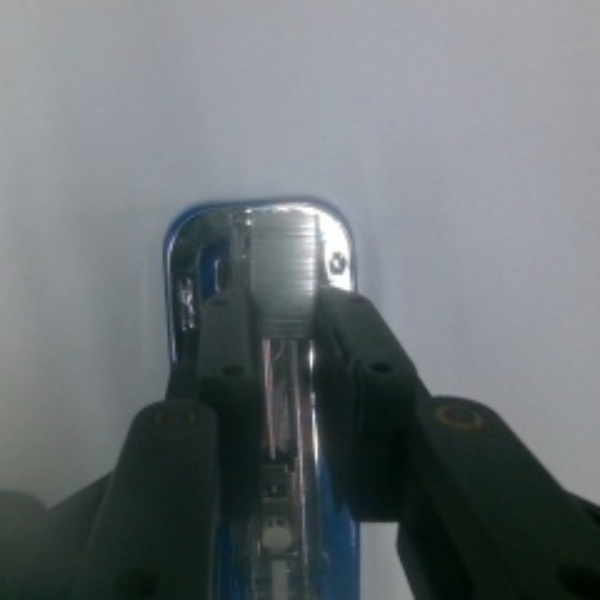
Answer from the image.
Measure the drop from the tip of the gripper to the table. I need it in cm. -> 6.0 centimetres.
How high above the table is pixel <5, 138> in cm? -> 0.0 centimetres.
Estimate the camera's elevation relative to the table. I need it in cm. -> 17.2 centimetres.
